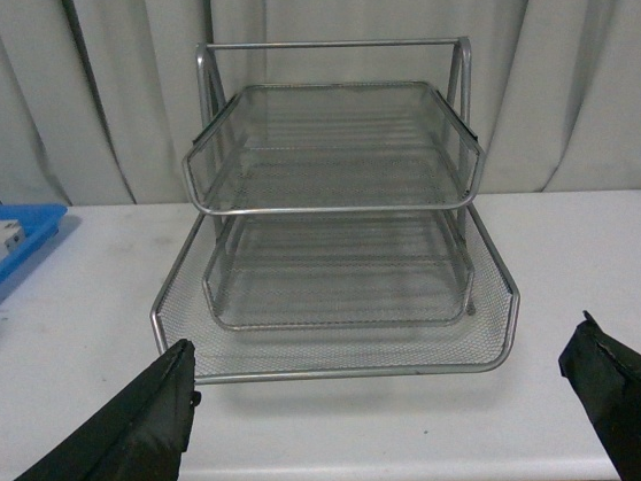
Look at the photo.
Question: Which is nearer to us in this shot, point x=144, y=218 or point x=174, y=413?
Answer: Point x=174, y=413

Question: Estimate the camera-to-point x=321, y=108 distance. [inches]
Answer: 25.7 inches

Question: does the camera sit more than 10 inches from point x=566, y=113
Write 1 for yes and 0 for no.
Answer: 1

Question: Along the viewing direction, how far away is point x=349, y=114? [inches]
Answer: 25.8 inches

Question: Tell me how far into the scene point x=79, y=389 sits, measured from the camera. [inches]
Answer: 16.8 inches

